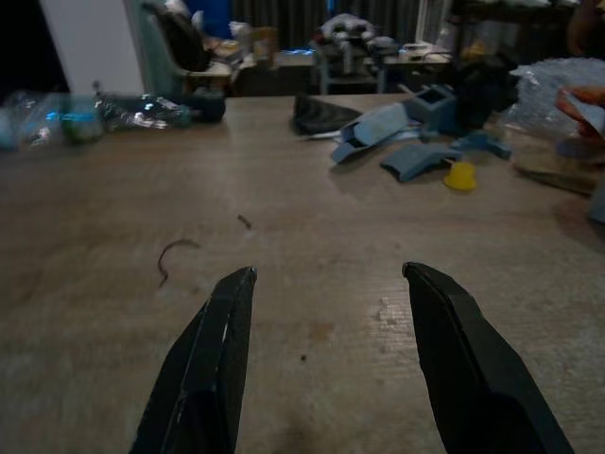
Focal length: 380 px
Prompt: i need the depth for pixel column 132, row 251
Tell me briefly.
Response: Somewhere near 10.4 inches.

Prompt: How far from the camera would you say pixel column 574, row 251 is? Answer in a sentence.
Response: The depth is 10.2 inches.

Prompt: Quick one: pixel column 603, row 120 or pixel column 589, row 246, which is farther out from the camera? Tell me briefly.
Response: Pixel column 603, row 120, by depth.

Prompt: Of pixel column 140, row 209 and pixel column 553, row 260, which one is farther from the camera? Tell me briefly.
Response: Pixel column 140, row 209, by depth.

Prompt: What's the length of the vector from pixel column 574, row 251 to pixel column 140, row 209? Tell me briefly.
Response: Roughly 12.9 inches.

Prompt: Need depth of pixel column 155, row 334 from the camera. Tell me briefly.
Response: Approximately 7.8 inches.

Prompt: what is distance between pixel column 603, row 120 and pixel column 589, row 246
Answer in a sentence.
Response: The distance is about 6.8 inches.

